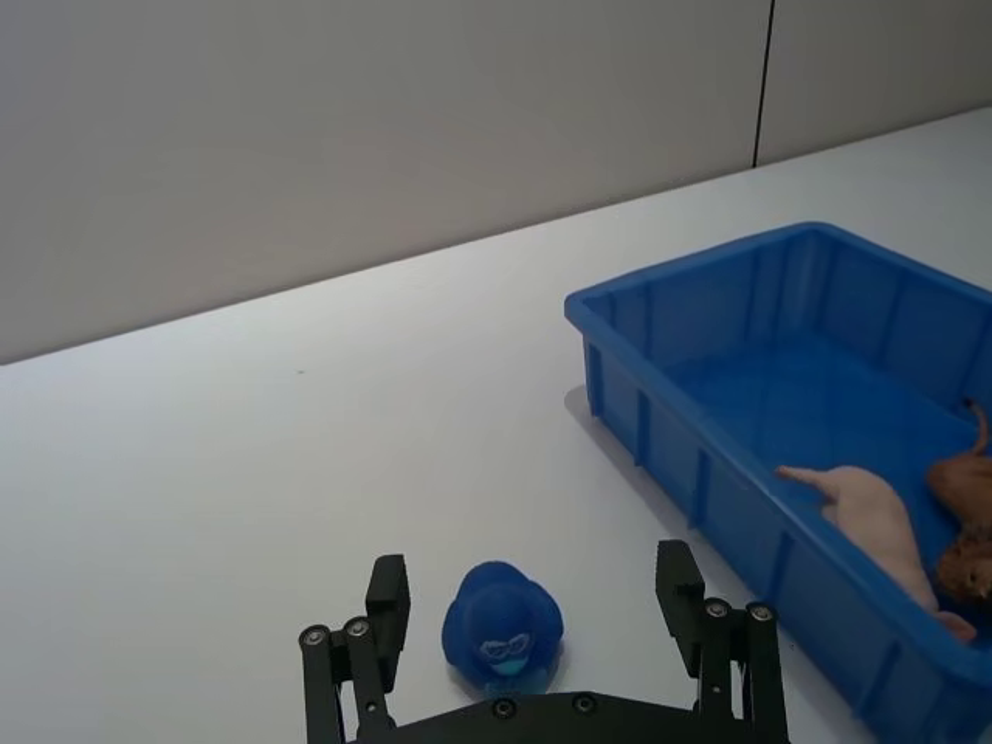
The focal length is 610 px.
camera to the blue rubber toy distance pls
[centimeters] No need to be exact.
21 centimetres
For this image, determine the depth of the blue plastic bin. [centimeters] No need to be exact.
38 centimetres
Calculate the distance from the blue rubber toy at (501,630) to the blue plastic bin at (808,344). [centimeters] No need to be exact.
28 centimetres
